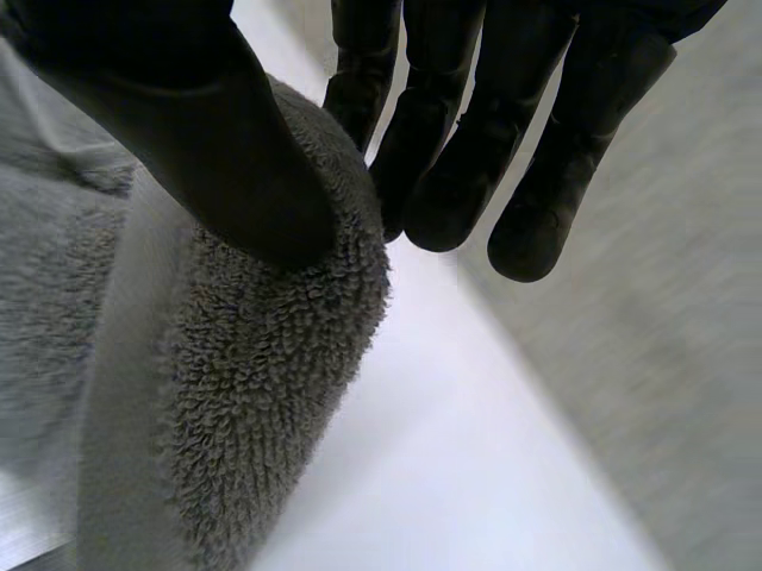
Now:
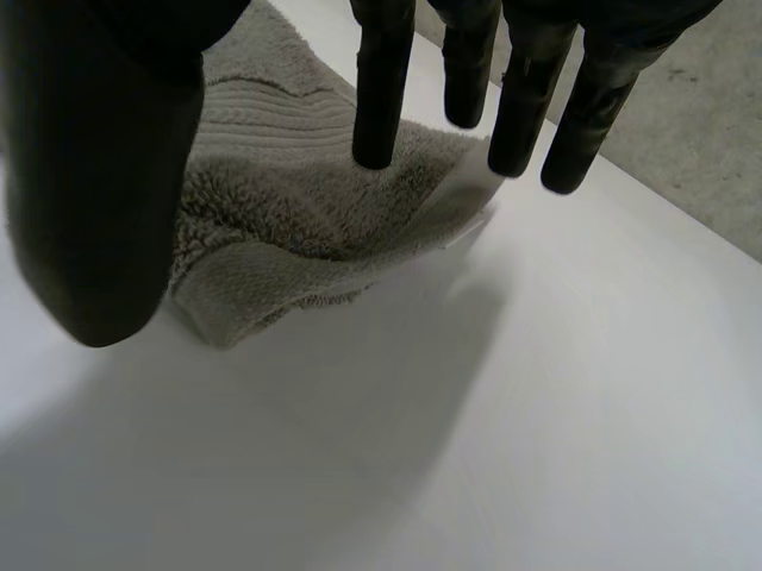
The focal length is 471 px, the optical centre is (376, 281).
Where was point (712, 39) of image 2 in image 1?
[586, 307]
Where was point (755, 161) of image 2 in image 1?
[600, 414]
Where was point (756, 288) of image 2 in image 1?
[565, 535]
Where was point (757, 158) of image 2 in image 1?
[602, 413]
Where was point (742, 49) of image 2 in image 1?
[605, 324]
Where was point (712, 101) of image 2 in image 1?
[578, 354]
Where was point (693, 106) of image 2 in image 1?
[564, 351]
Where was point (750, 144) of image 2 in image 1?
[599, 400]
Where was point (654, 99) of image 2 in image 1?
[537, 333]
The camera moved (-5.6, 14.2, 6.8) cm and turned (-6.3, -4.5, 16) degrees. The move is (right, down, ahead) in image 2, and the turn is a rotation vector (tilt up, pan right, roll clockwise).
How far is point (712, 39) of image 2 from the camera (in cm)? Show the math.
Same point in image 1: (586, 307)
Lens distortion: small
With the camera's turn undone = (586, 307) rotated by (6.3, 4.5, -16) degrees = (625, 189)
Parallax in y = 189 - 39 = 150 px
Pixels from centre = 189 - 281 = -92 px
Depth = (focal length * move down - pixels from centre * move ahead) / parallax = (471 * 14.2 - (-92) * 6.8) / 150 = (6688.2 - (-625.6)) / 150 = 7313.8 / 150 = 48.8 cm
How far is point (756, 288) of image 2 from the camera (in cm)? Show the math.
Same point in image 1: (565, 535)
Lens distortion: small
With the camera's turn undone = (565, 535) rotated by (6.3, 4.5, -16) degrees = (655, 416)
Parallax in y = 416 - 288 = 128 px
Pixels from centre = 416 - 281 = 135 px
Depth = (focal length * move down - pixels from centre * move ahead) / parallax = (471 * 14.2 - 135 * 6.8) / 128 = (6688.2 - 918) / 128 = 5770.2 / 128 = 45.1 cm
